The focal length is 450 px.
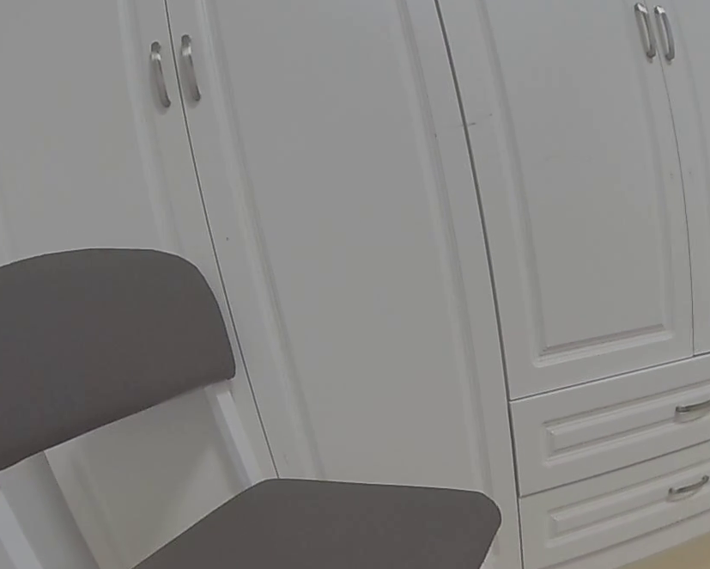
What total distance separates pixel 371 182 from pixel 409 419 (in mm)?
365

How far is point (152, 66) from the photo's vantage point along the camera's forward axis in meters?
0.65

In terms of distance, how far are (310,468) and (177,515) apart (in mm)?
249

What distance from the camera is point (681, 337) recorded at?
2.324 feet

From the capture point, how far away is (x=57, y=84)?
64.5 cm

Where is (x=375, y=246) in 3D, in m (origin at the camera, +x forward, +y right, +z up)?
(0.676, 0.030, 0.057)

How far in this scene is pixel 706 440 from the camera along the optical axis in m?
0.71

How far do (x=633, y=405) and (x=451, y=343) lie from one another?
14.63 inches

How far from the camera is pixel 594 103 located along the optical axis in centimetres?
69.3

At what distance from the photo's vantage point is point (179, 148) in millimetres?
658

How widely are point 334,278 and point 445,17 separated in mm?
444

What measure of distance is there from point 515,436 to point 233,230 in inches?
21.83

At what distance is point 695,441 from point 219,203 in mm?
967

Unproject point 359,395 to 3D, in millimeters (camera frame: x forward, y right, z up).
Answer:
(676, 6, -169)

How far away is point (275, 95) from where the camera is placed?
2.184 feet

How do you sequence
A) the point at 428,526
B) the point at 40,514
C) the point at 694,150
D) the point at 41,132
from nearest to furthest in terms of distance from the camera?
1. the point at 428,526
2. the point at 41,132
3. the point at 694,150
4. the point at 40,514

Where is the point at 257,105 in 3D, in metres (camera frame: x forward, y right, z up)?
(0.664, -0.142, 0.267)

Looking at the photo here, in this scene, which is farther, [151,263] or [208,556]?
[151,263]

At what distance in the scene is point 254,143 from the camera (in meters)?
0.67

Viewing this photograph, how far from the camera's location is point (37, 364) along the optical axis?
1.364 ft

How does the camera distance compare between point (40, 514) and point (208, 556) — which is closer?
point (208, 556)

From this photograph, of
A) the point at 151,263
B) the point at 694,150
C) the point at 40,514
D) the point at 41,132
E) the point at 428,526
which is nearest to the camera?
the point at 428,526

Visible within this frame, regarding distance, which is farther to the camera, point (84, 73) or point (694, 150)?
point (694, 150)
